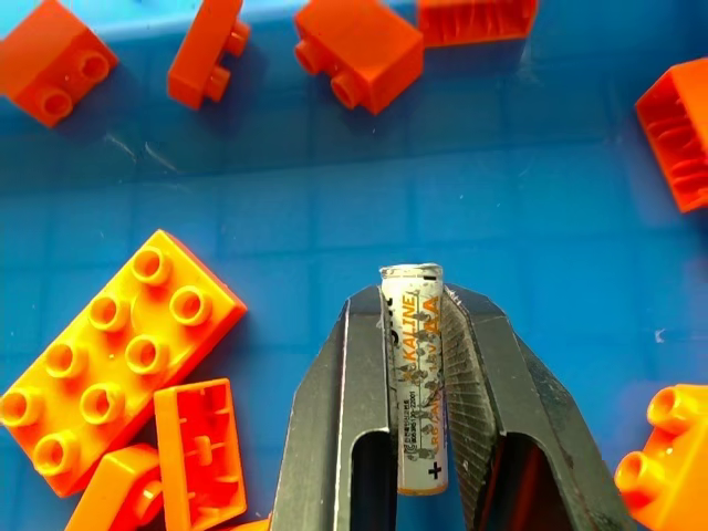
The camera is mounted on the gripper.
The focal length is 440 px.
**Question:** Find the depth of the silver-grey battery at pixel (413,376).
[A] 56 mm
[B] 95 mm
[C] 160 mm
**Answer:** [B] 95 mm

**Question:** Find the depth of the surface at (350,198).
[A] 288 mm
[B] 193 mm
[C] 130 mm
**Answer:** [C] 130 mm

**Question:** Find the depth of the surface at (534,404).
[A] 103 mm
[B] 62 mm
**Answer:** [B] 62 mm

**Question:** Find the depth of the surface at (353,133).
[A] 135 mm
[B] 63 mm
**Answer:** [A] 135 mm

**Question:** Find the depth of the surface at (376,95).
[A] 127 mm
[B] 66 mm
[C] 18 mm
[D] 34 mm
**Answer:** [A] 127 mm

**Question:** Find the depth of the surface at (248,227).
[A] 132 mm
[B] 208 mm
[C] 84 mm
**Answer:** [A] 132 mm

